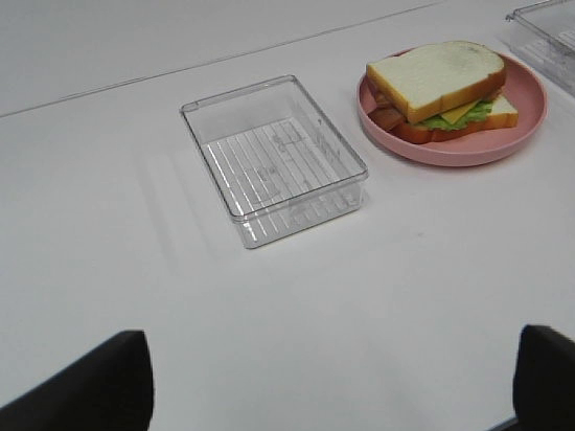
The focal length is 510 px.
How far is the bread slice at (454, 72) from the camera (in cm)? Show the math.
Real size ~ 13.6 cm
Endpoints: (385, 95), (500, 58)
Apparent size = sqrt((500 - 385)**2 + (95 - 58)**2) = 121 px
Depth = focal length * real size / apparent size = 510 * 13.6 / 121 = 57.3 cm
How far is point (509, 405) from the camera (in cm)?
36.9
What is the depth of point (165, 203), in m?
0.524
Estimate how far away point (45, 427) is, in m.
0.078
